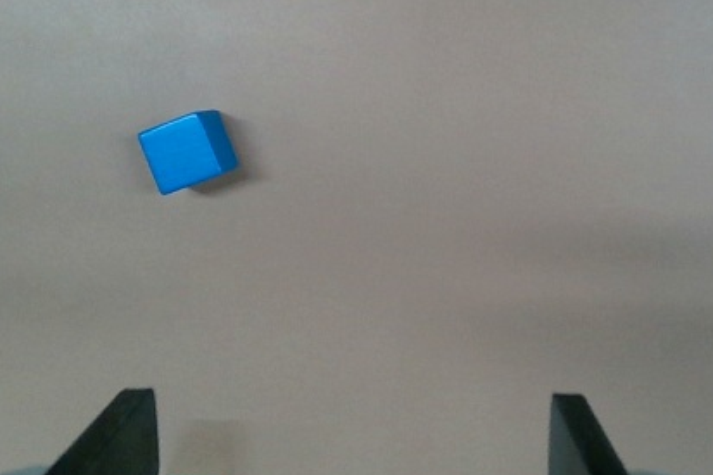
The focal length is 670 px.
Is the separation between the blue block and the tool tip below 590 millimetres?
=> Yes.
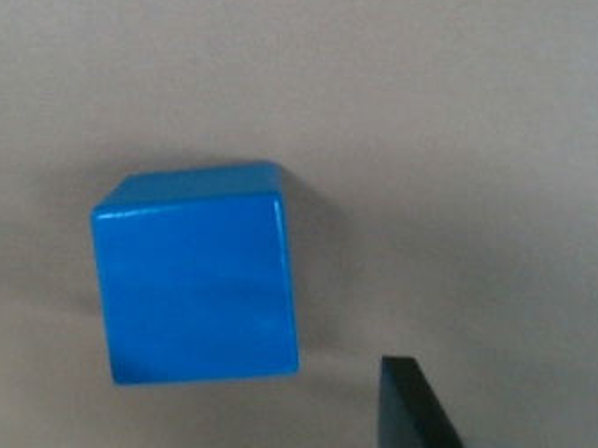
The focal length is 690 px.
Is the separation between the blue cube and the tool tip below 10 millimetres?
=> No.
